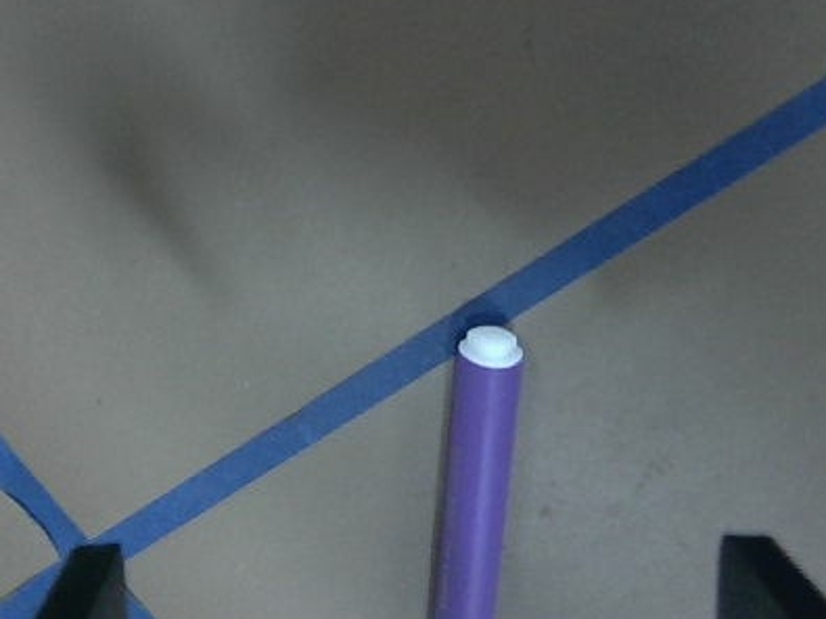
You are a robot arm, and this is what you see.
Report fingertip-to-purple pen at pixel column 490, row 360 range. Reply in plain English. The Euclidean distance from the gripper fingertips to the purple pen is 7.4 centimeters.
